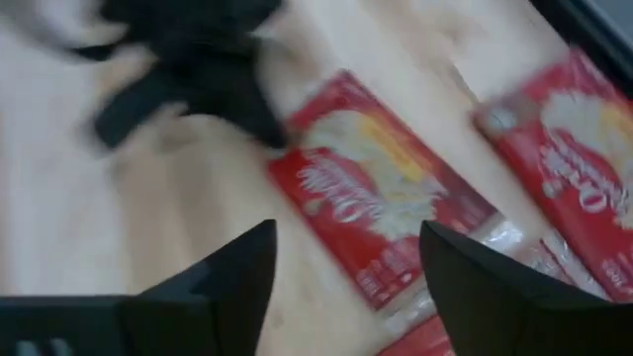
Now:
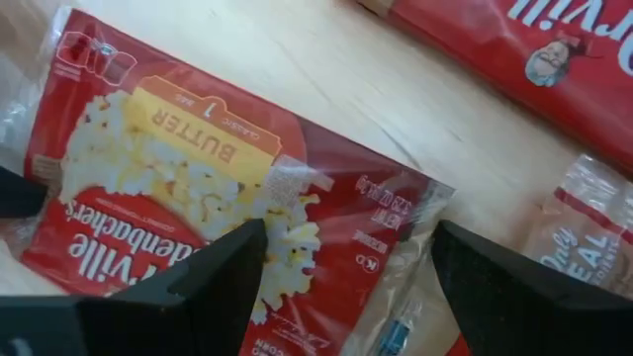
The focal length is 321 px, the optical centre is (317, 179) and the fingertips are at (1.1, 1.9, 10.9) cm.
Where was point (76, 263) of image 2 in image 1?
[302, 180]
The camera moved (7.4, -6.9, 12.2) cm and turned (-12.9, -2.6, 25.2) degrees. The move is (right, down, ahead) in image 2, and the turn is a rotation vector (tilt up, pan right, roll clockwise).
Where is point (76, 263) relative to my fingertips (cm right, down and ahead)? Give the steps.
In image 1: (302, 180)
Lens distortion: small
Corrected for the turn = (302, 180) rotated by (12.9, 2.6, -25.2) degrees = (302, 112)
Disparity in x = 302 - 76 = 226 px
Pixels from centre = 302 - 317 = -15 px
Depth = (focal length × move right - pixels from centre × move ahead) / disparity = (321 × 7.4 - (-15) × 12.2) / 226 = (2375.4 - (-183)) / 226 = 2558.4 / 226 = 11.3 cm
Right of the camera = (x - centre x) × depth / focal length = (76 - 317) × 11.3 / 321 = -8.5 cm
Down from the camera = (y - centre y) × depth / focal length = (263 - 179) × 11.3 / 321 = 3.0 cm
Offset = (right, down, depth) - fingertips = (-8.5, 3.0, 11.3) - (1.1, 1.9, 10.9) = (-9.6, 1.1, 0.4) cm
Is that point where the fingertips would close? no
